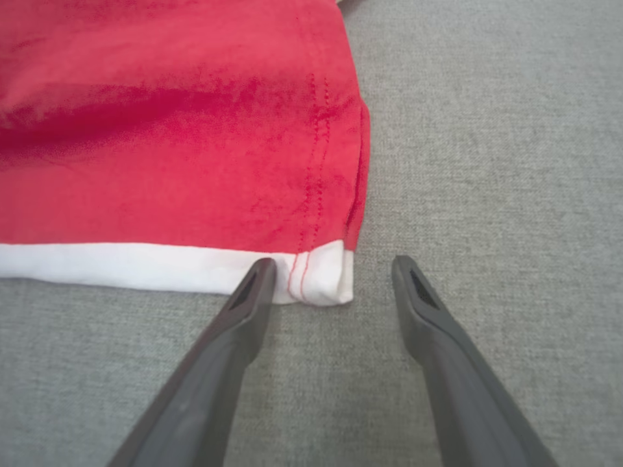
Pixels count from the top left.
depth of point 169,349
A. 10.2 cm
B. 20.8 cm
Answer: A
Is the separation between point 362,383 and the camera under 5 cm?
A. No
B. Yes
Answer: A
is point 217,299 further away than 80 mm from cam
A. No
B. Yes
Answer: B
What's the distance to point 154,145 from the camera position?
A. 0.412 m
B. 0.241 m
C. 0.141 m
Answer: C
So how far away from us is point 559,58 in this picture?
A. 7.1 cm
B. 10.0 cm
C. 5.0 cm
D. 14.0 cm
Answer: D
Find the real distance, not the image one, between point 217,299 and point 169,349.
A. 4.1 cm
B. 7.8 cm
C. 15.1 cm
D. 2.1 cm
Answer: D
